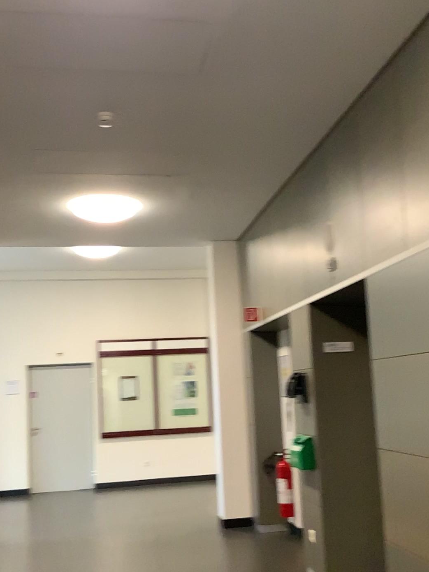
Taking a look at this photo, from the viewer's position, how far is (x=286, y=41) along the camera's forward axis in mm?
3242

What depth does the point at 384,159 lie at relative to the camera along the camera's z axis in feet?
11.5

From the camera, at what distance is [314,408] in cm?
482

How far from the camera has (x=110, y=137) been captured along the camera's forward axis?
4.26 meters

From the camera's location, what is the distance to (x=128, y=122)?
404 centimetres

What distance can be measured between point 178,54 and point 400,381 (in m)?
1.98

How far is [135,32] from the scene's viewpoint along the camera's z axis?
310 centimetres

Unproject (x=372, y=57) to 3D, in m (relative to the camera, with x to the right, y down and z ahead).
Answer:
(0.81, -1.16, 3.42)

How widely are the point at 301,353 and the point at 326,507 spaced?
3.71 feet

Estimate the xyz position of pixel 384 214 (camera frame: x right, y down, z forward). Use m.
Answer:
(0.91, -0.38, 3.51)

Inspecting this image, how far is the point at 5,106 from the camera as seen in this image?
3.78 metres

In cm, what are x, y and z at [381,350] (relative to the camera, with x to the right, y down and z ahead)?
(92, 35, 359)

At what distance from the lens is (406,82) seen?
326 centimetres

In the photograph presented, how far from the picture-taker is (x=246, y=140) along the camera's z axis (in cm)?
441
